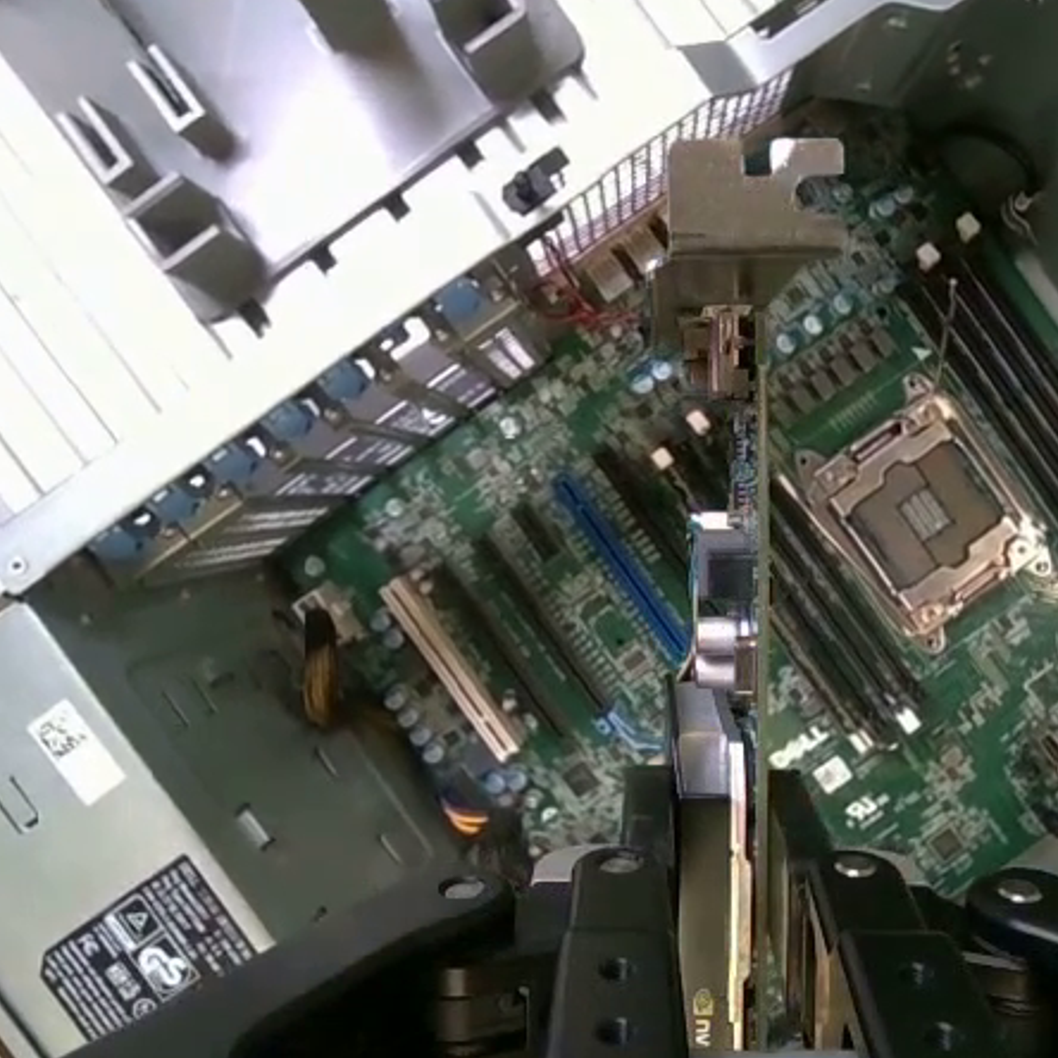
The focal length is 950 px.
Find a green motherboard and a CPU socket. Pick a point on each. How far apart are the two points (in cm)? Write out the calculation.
Green motherboard: pixel (534, 527), depth ≈ 38.4 cm
CPU socket: pixel (916, 499), depth ≈ 39.1 cm
Gap across the image ≈ 15.8 cm
Depth gap = 39.1 - 38.4 = 0.7 cm
Total distance = √(gap across the image² + depth gap²) = √(15.8² + 0.7²) = 15.8 cm
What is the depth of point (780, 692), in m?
0.396
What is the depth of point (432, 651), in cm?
37.9
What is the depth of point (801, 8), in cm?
26.2
